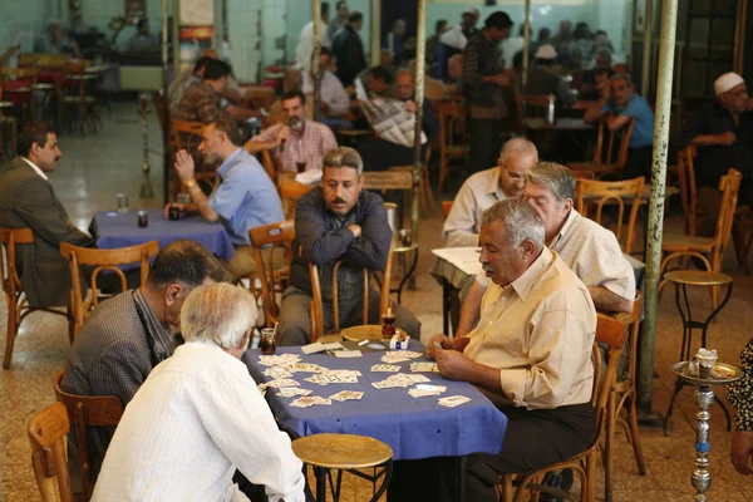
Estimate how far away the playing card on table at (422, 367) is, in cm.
378.5
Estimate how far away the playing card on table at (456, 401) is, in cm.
343.0
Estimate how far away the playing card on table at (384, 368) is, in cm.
378.9
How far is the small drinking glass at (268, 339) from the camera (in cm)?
394.3
